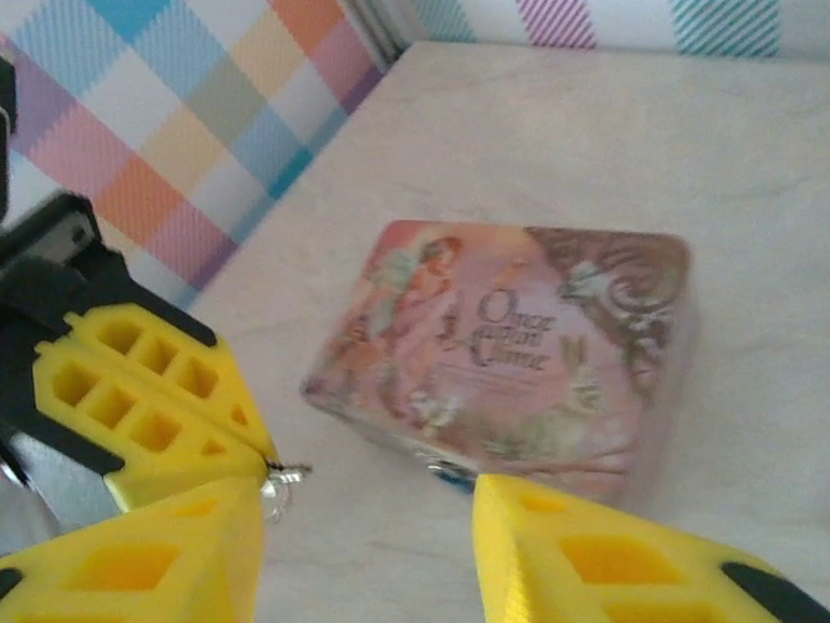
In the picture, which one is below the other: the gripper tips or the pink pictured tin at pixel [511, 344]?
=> the gripper tips
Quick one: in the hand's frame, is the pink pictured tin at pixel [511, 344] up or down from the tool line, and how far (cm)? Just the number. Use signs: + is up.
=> -13.3
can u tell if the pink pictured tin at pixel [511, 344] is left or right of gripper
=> right
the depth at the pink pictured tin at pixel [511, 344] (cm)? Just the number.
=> 38.7
